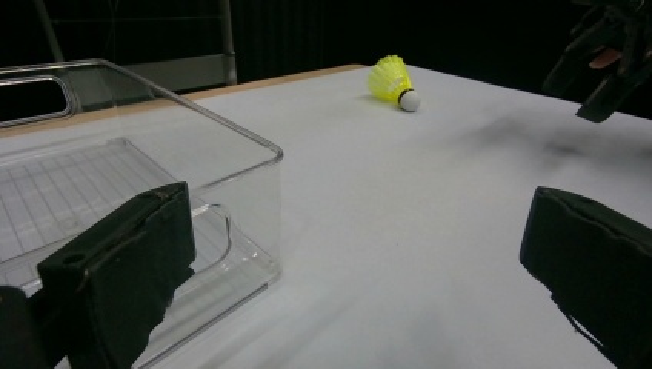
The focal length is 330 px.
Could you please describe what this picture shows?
A robot's dark gripper fingers are in front of a white-topped table holding a clear plastic container and a yellow shuttlecock with a white tip, with another dark gripper at the upper right.
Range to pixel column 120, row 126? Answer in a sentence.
In camera coordinates, pixel column 120, row 126 has a depth of 33.0 centimetres.
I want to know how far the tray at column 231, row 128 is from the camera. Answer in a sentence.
Relative to the camera, the tray at column 231, row 128 sits at a depth of 18.1 centimetres.
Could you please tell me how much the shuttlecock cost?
Sorry, the photo can't tell me that.
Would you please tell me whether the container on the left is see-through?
Yes, the container on the left is see-through.
